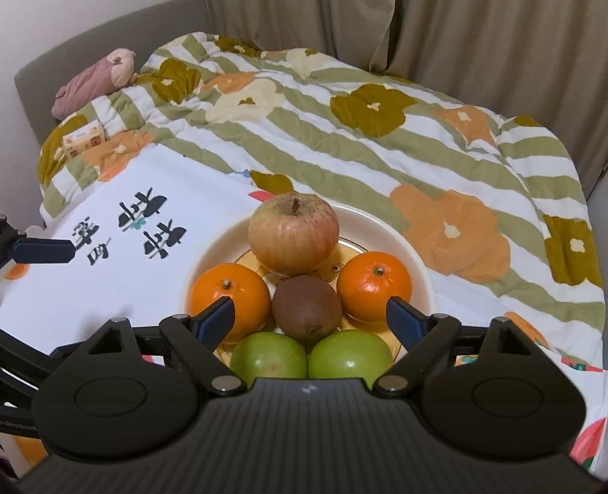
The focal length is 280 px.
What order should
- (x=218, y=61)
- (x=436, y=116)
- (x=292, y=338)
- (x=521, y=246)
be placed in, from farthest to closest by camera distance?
(x=218, y=61) > (x=436, y=116) > (x=521, y=246) > (x=292, y=338)

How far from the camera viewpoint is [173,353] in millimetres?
75

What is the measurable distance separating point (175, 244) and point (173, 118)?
74.7cm

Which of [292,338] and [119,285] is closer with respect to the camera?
[292,338]

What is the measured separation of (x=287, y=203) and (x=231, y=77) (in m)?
0.985

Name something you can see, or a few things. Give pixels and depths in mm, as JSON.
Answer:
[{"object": "striped floral quilt", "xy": [380, 125], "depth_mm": 718}, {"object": "red-yellow apple", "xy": [293, 233], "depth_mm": 206}, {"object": "pink plush toy", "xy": [95, 80], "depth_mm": 733}, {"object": "small carton", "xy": [84, 139], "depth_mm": 669}, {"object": "brown kiwi", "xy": [306, 307], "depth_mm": 180}, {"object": "cream bowl", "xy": [380, 224], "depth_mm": 252}]

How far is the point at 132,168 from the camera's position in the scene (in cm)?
36.7

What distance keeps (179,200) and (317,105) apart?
0.634m

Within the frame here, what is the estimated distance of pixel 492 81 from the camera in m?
0.824

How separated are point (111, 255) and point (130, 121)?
0.785 metres

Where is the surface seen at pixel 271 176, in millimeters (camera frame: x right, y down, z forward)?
(-83, -131, 641)

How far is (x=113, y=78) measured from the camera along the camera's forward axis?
2.488 ft

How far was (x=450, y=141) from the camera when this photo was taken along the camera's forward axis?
639 millimetres

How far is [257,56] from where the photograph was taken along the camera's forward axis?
1.241m

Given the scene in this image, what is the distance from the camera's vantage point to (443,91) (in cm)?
97.7

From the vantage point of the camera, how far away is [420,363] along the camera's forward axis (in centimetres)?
6.5

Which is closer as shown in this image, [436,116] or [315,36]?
[436,116]

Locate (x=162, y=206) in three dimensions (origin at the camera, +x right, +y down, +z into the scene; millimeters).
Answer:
(-178, -34, 316)
